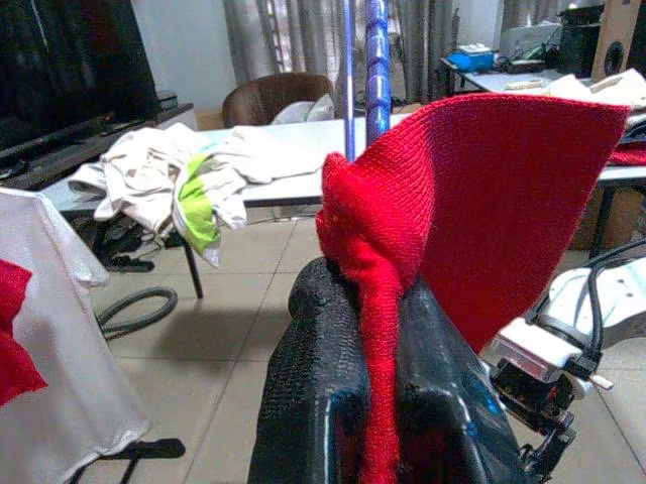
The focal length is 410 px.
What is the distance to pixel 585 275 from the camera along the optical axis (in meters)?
0.332

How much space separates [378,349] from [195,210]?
0.815 meters

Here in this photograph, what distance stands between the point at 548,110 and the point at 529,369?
0.874 feet

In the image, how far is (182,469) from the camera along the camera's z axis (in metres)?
1.077

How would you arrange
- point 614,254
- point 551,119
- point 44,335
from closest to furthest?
point 551,119, point 614,254, point 44,335

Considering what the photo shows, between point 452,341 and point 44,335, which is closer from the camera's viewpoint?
point 452,341

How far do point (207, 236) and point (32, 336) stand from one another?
0.444 meters

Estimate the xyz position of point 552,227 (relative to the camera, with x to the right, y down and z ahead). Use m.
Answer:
(0.063, -0.005, 0.114)

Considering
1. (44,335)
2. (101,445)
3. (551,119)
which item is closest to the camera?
(551,119)

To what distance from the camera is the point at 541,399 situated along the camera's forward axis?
1.005ft

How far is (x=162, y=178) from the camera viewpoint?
0.898 meters

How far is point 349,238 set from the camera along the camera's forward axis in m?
0.070

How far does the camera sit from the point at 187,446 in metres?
1.137

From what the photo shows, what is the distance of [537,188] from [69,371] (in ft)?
3.670

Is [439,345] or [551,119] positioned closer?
[439,345]

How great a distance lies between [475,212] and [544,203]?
1.9 centimetres

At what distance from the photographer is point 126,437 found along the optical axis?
111.8 cm

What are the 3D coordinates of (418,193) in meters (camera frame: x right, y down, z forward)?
(0.016, -0.009, 0.073)

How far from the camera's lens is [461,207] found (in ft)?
0.345

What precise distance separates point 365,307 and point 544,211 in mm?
73

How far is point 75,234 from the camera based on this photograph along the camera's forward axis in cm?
86.8

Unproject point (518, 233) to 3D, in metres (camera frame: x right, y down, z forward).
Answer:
(0.054, -0.003, 0.117)

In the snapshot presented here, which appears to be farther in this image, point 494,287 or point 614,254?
point 614,254
